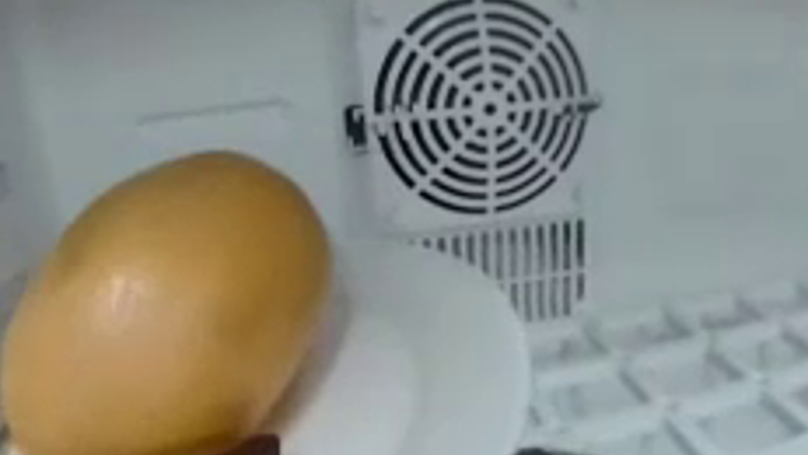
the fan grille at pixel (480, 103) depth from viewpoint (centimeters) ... 18.9
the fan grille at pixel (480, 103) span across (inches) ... 3.2
